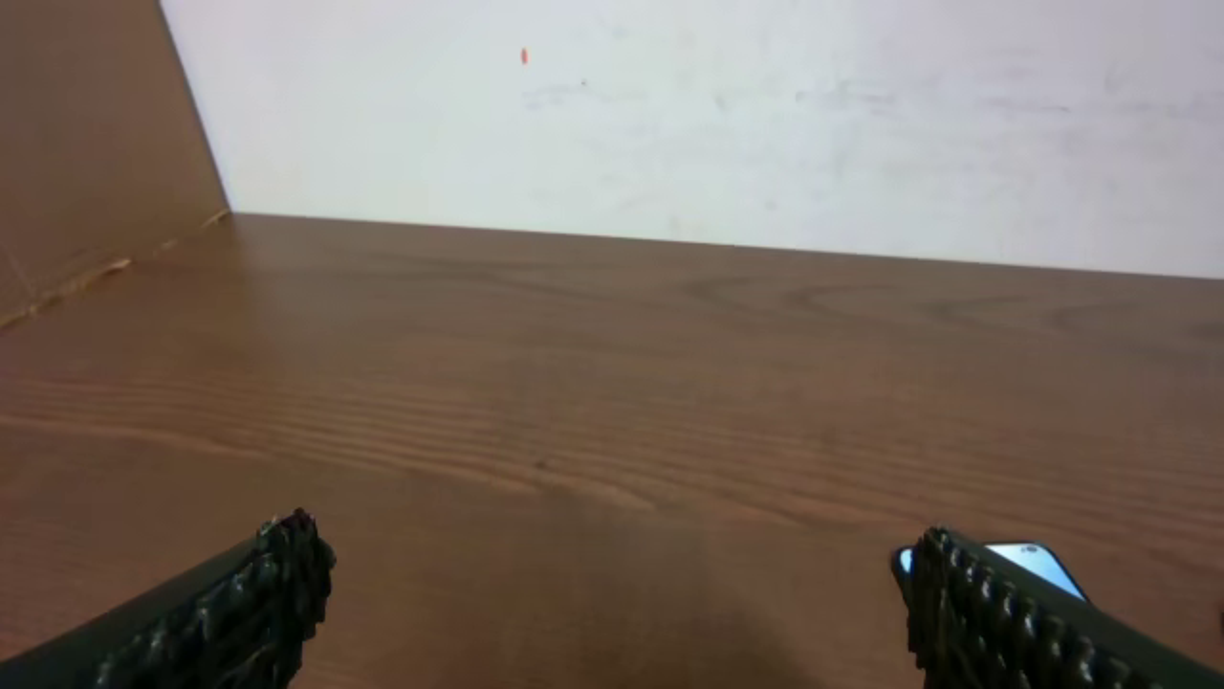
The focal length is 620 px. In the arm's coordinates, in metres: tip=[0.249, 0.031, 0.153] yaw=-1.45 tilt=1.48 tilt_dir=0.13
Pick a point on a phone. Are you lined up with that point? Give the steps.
Phone: at (1035, 554)
Going straight down, the gripper lands: below the image
Error right in the image: about 0.197 m
Error up in the image: about 0.132 m
Image right, in the arm's axes = (cos(yaw), sin(yaw)) = (cos(-1.45), sin(-1.45)) = (0.121, -0.993)
Image up, in the arm's axes = (-sin(yaw), cos(yaw)) = (0.993, 0.121)
Move = error right * image right + error up * image up = 0.197 * (0.121, -0.993) + 0.132 * (0.993, 0.121) = (0.155, -0.180) m
Goal = tip + move = (0.249, 0.031) + (0.155, -0.180) = (0.404, -0.149) m
Distance to move = sqrt(0.155^2 + (-0.180)^2) = 0.238 m
Lined up (within 0.02 m)? 0.238 >= 0.02, so no
